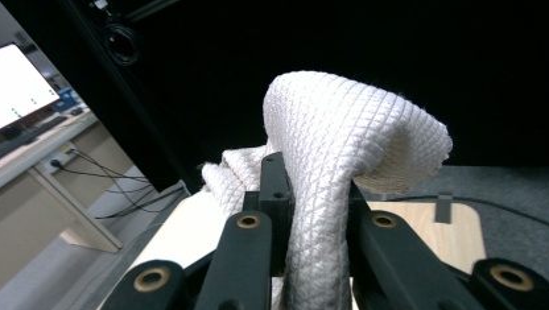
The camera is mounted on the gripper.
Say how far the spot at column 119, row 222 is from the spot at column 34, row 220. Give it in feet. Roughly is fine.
2 feet.
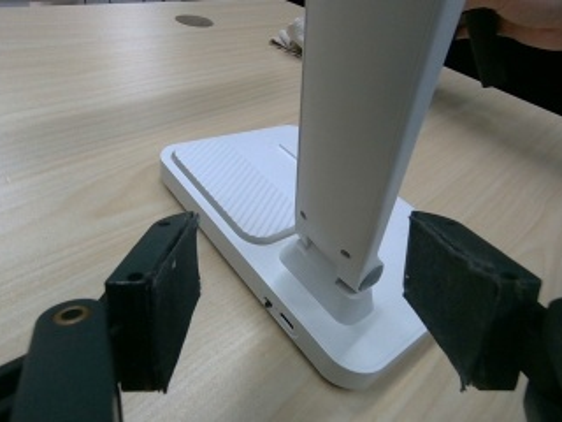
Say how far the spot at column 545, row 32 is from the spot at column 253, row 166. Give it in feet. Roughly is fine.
1 foot.
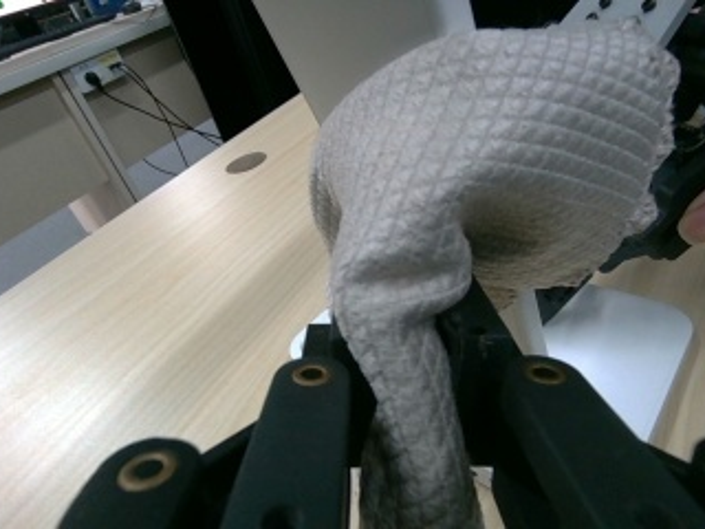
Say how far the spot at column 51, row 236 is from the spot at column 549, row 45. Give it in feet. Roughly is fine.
8 feet.
